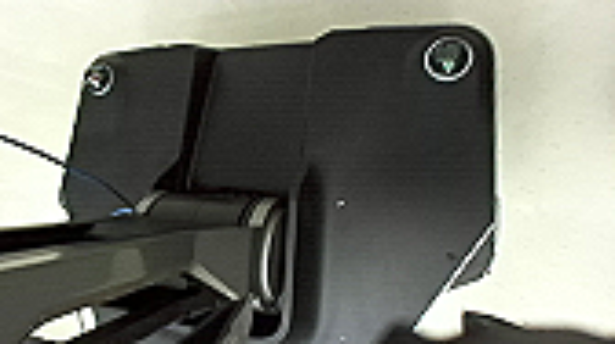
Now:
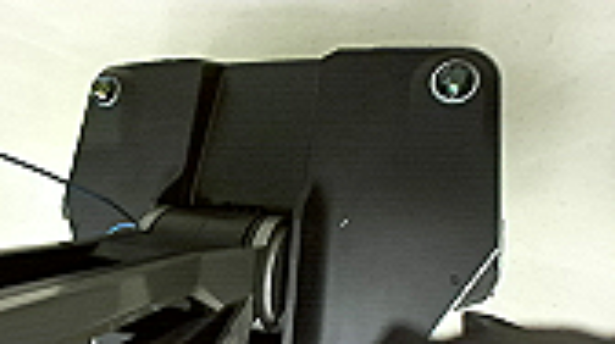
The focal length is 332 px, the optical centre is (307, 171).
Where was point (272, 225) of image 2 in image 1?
[268, 205]
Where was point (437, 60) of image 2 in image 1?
[429, 38]
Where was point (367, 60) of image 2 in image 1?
[361, 40]
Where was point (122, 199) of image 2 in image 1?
[119, 184]
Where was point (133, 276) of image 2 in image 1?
[129, 248]
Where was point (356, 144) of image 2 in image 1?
[351, 125]
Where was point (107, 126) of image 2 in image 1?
[102, 114]
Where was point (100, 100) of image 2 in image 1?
[93, 89]
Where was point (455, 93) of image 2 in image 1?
[448, 71]
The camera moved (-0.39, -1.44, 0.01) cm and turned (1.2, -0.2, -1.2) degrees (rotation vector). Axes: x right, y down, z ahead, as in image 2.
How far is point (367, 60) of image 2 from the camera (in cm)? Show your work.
Match in image 1: (361, 40)
Lens distortion: small
With the camera's turn undone = (361, 40) rotated by (-1.2, 0.2, 1.2) degrees = (364, 49)
Disparity in y = 49 - 60 = -11 px
Pixels from centre = 49 - 171 = -122 px
Depth = (focal length * move down - pixels from centre * move ahead) / disparity = (332 * (-1.44) - (-122) * 0.01) / (-11) = (-478.08 - (-1.22)) / (-11) = -476.86 / (-11) = 43.4 cm
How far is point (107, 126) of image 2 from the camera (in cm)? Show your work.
Match in image 1: (102, 114)
Lens distortion: small
With the camera's turn undone = (102, 114) rotated by (-1.2, 0.2, 1.2) degrees = (105, 117)
Disparity in y = 117 - 126 = -9 px, too small to triangulate
Depth: about 55.0 cm
